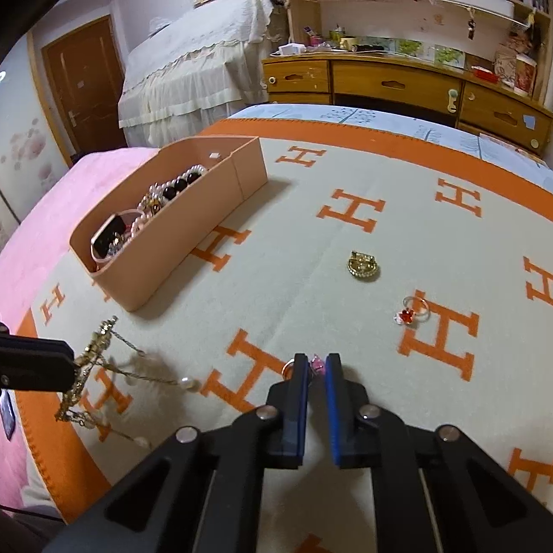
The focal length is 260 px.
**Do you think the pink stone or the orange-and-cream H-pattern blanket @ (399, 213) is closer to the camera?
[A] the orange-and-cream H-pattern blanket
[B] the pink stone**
B

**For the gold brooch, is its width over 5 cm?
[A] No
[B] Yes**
A

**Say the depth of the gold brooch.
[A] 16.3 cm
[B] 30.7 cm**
A

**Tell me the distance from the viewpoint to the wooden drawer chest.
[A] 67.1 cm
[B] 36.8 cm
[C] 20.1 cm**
A

